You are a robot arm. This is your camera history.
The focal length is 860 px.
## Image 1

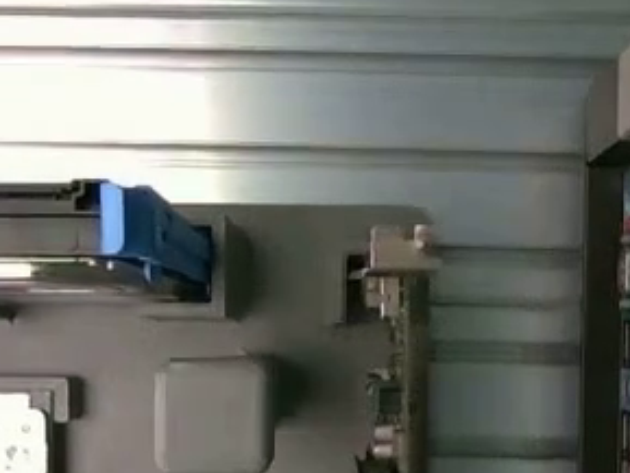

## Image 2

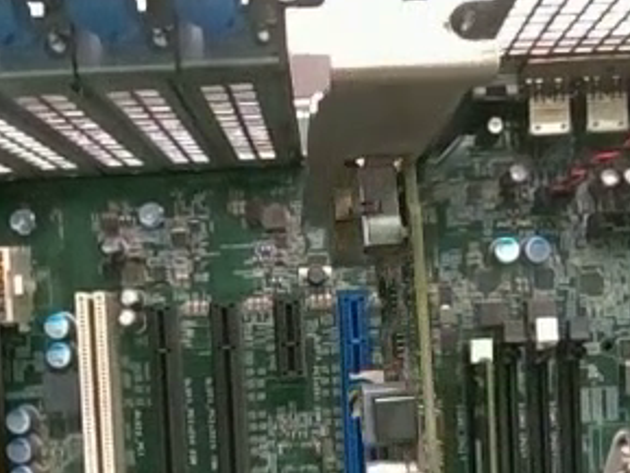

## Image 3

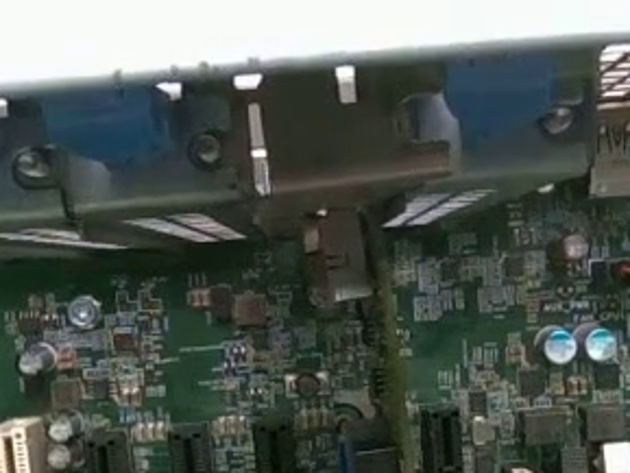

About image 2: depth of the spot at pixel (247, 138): 25 centimeters
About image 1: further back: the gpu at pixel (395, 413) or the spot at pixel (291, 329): the spot at pixel (291, 329)
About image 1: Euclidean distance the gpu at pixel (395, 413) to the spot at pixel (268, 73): 16 centimeters
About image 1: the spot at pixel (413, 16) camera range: 37 centimeters
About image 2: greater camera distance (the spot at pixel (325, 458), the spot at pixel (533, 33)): the spot at pixel (325, 458)
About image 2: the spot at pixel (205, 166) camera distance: 28 centimeters
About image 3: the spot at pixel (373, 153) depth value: 10 centimeters
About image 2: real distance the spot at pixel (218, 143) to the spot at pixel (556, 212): 11 centimeters
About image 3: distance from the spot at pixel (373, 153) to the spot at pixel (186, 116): 2 centimeters
